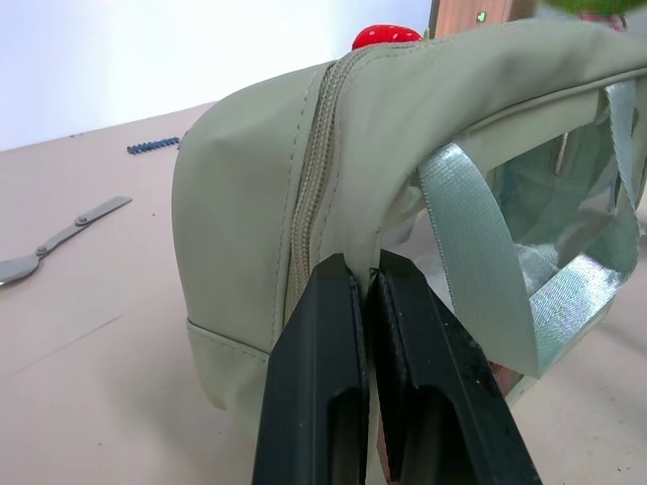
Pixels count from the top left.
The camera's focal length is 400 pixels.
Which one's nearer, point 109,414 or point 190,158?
point 190,158
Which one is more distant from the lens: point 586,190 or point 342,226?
point 586,190
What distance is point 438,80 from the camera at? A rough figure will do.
0.10 metres
